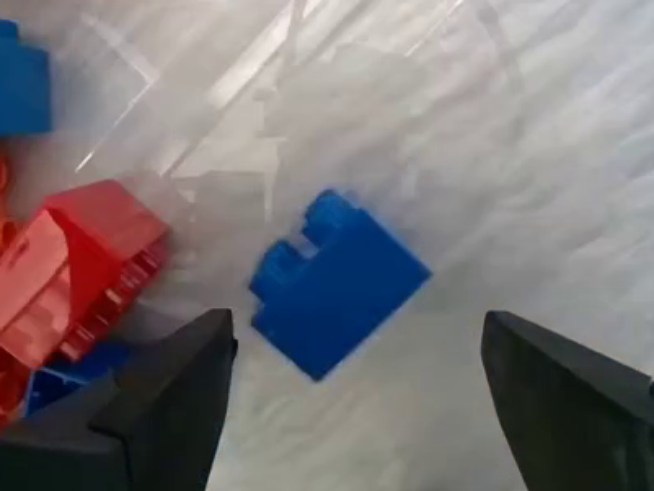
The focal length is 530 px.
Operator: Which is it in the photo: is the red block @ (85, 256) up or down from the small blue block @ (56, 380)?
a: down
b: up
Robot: b
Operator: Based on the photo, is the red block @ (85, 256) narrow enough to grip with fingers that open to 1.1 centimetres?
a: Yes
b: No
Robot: b
